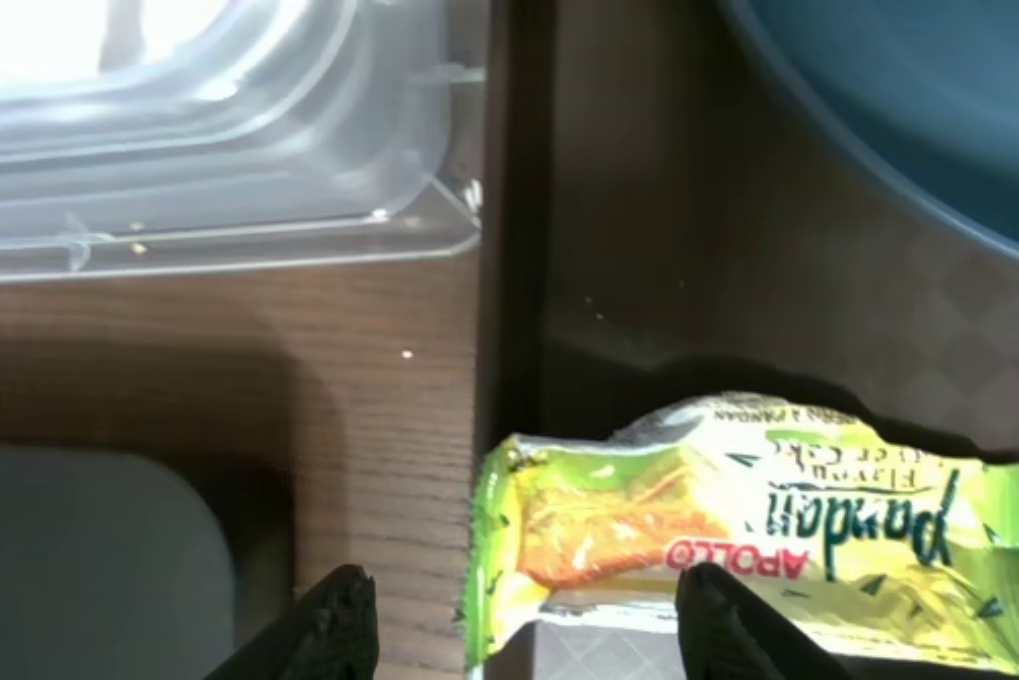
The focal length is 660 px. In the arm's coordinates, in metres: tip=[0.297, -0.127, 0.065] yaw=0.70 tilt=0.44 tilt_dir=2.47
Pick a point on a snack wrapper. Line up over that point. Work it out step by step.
Snack wrapper: at (877, 536)
Going straight down, the gripper lands at: (538, 510)
Gap right in the image ≈ 0.077 m
Gap up in the image ≈ -0.006 m
Image right, in the arm's axes = (cos(yaw), sin(yaw)) = (cos(0.70), sin(0.70)) = (0.765, 0.644)
Image up, in the arm's axes = (-sin(yaw), cos(yaw)) = (-0.644, 0.765)
Move = gap right × image right + gap up × image up = 0.077 × (0.765, 0.644) + (-0.006) × (-0.644, 0.765) = (0.063, 0.045) m
Goal = tip + move = (0.297, -0.127) + (0.063, 0.045) = (0.360, -0.082) m
Distance to move = √(0.063² + 0.045²) = 0.077 m
Lined up before the move (within 0.02 m)? 0.077 ≥ 0.02, so no
